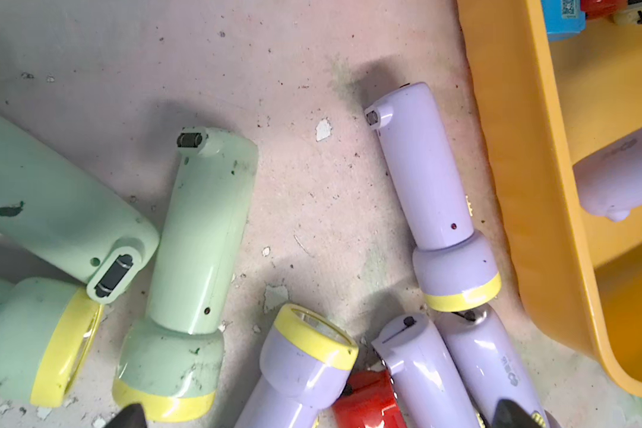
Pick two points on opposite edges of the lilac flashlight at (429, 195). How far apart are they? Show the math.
Actual size ≈ 11.9 cm
Endpoints: (392, 91), (470, 308)
Apparent size = sqrt((470 - 392)^2 + (308 - 91)^2) = 231 px
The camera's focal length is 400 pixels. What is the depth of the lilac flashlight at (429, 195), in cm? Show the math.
Depth = focal length * actual size / apparent size = 400 * 11.9 / 231 = 20.6 cm
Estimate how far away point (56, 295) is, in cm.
16.2
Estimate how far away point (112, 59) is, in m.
0.196
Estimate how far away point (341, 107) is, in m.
0.237
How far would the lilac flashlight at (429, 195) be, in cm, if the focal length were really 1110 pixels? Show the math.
Depth = focal length * actual size / apparent size = 1110 * 11.9 / 231 = 57.2 cm
